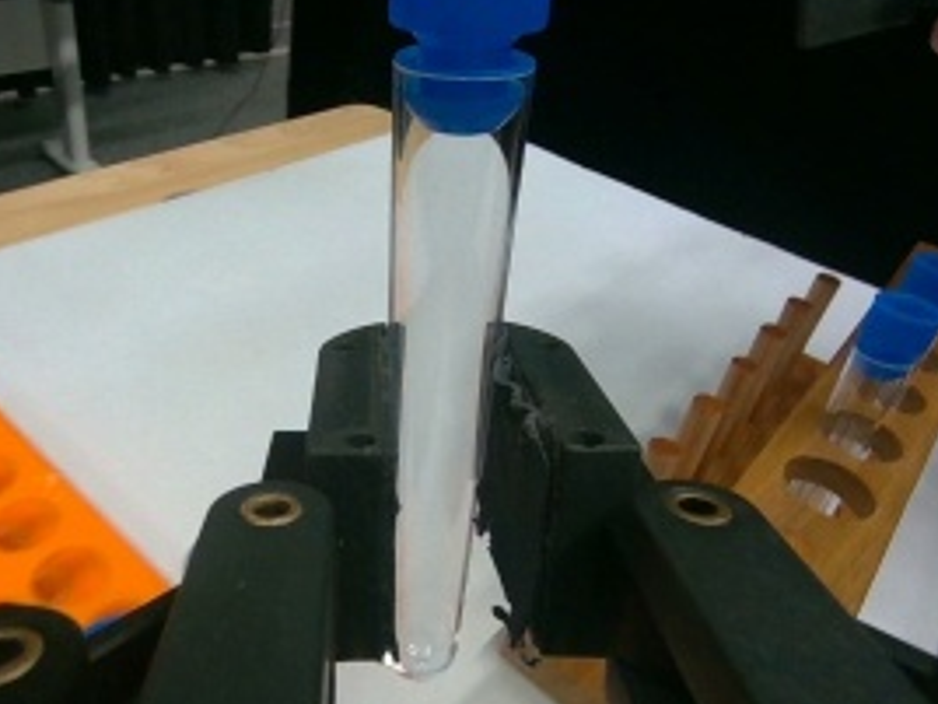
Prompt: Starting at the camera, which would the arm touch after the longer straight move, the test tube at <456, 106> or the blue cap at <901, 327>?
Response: the blue cap

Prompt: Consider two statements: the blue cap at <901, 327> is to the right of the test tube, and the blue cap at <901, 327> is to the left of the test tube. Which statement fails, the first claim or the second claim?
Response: the second claim

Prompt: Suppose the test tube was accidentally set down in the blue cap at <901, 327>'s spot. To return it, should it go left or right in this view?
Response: left

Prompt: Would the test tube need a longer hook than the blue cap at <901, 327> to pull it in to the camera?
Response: no

